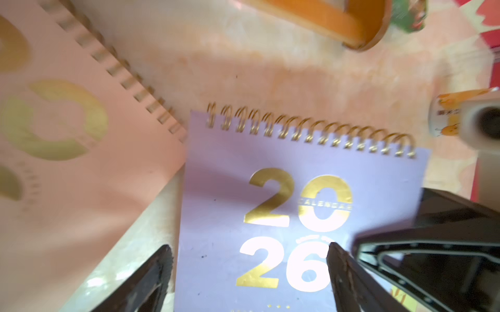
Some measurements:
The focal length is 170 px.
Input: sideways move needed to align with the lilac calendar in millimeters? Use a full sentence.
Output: Measured left/right from the fingertips, the lilac calendar sits 21 mm right.
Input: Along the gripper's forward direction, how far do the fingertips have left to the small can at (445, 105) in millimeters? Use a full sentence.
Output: The approach depth from the fingertips to the small can at (445, 105) is about 238 mm.
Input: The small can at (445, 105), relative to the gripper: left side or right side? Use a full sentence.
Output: The small can at (445, 105) lies to the gripper's right.
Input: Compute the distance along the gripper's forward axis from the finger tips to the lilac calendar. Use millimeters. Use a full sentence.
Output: Measured along the approach axis, the fingertips are short of the lilac calendar by 21 mm.
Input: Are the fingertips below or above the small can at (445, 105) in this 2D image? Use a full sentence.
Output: The fingertips appear below the small can at (445, 105) in the 2D image.
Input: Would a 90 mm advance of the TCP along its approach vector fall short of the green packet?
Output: Yes.
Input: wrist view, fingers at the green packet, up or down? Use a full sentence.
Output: In the wrist camera frame, the gripper points at the green packet by going up.
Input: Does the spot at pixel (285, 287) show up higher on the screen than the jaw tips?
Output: No.
